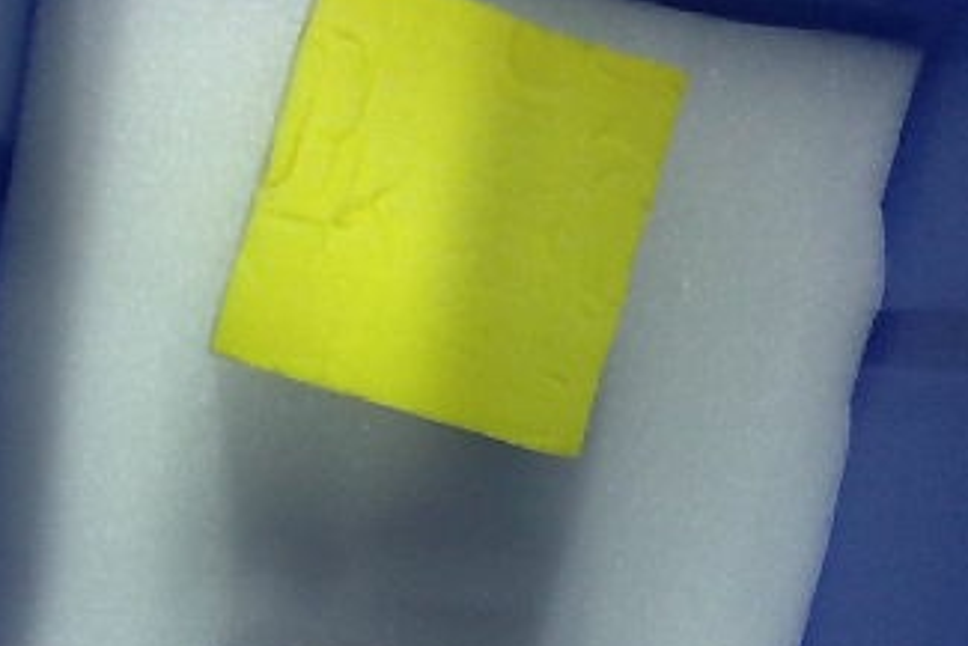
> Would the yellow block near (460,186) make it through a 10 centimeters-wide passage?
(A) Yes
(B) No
A
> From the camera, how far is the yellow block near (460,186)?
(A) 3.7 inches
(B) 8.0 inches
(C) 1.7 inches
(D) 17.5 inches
B
